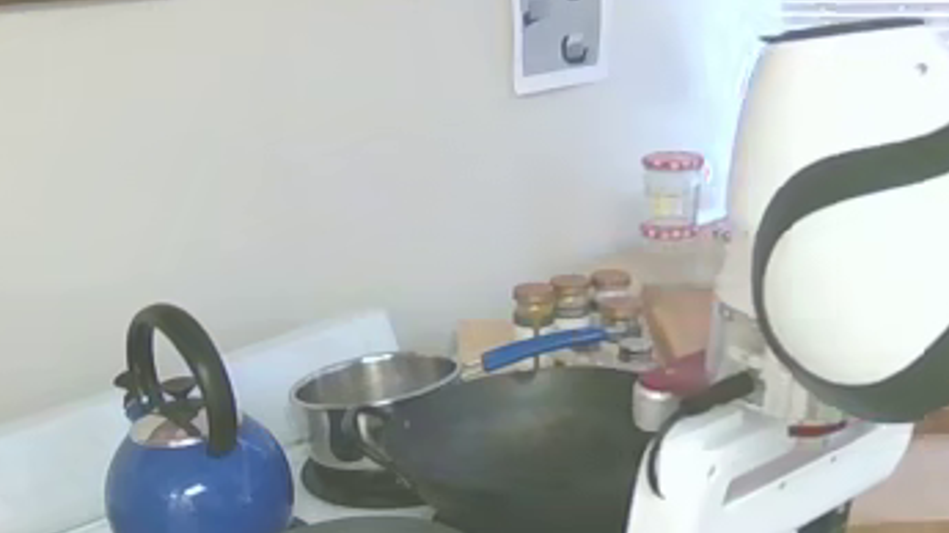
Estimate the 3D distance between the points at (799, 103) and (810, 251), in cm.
11.5
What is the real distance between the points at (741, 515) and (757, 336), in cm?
9.0
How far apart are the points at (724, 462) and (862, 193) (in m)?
0.171
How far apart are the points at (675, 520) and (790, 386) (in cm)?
8.4
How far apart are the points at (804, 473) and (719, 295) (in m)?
0.106
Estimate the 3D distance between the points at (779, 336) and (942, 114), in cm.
13.0
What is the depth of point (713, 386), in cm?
51.2
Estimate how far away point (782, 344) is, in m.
0.408
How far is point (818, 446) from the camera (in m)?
0.559
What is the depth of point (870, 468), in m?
0.595
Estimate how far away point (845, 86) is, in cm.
45.4
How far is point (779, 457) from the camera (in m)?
0.541
